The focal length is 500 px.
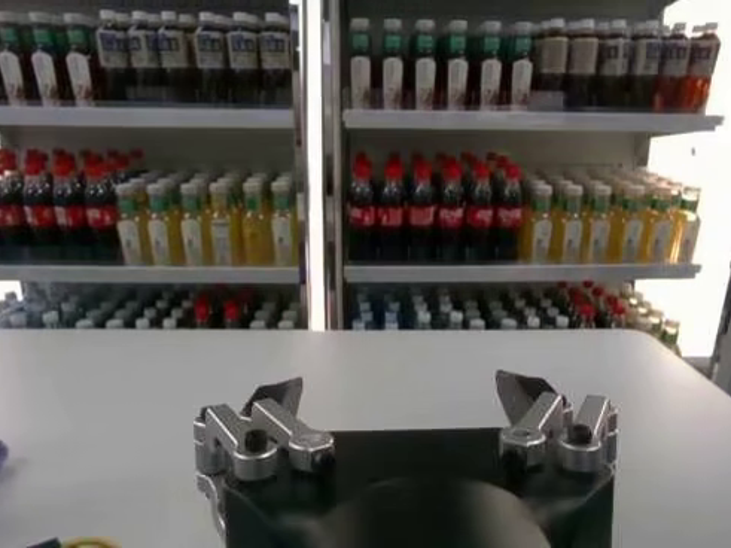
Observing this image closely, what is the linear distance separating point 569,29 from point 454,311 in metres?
0.699

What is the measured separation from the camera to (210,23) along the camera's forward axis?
3.605 ft

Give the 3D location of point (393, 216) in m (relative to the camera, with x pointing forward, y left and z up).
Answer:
(1.168, -0.068, 0.135)

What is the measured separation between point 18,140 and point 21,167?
286 millimetres

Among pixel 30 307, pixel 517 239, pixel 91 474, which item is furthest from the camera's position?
pixel 30 307

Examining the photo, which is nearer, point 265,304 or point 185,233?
point 185,233

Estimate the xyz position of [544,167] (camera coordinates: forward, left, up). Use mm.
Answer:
(1442, -531, 315)

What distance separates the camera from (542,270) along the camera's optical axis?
116.7 cm

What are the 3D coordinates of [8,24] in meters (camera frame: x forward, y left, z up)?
(1.106, 0.771, 0.538)

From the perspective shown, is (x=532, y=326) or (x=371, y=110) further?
(x=532, y=326)

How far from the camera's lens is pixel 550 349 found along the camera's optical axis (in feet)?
1.999

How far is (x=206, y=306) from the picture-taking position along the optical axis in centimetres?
126.9

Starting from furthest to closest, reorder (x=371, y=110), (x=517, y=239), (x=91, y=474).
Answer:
(x=517, y=239), (x=371, y=110), (x=91, y=474)

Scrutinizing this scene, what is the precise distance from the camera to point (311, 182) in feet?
3.354

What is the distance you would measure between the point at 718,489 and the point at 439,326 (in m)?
0.876

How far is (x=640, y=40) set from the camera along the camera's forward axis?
107.2 centimetres

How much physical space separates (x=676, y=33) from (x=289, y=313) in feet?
3.701

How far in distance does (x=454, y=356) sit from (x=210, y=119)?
2.682 feet

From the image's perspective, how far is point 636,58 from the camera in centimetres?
108.4

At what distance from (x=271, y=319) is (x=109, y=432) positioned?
2.718ft

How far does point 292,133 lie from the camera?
143.9cm

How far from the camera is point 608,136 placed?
1434 millimetres

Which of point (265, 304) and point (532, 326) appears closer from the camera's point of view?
point (532, 326)
